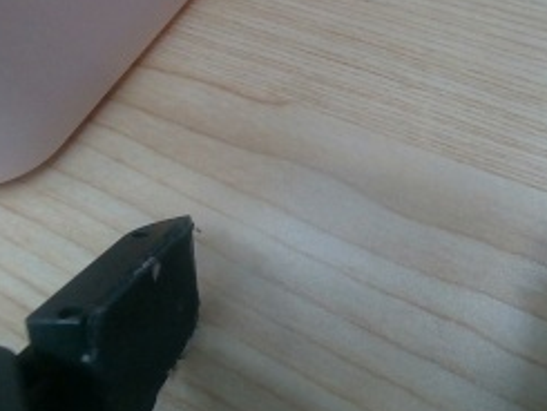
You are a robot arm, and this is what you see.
<question>What's the distance to pixel [199, 94] from the camera position (inches)? Digits only.</question>
<answer>5.3</answer>
<question>I'd like the distance from the camera to pixel [181, 356]. Report lengths in inches. Digits only.</question>
<answer>3.9</answer>
<question>please estimate depth for pixel [539, 150]
Report lengths in inches. Digits only.</question>
<answer>4.5</answer>
<question>In this image, is pixel [434, 313] over 9 inches away from the camera? True or false?</question>
<answer>False.</answer>
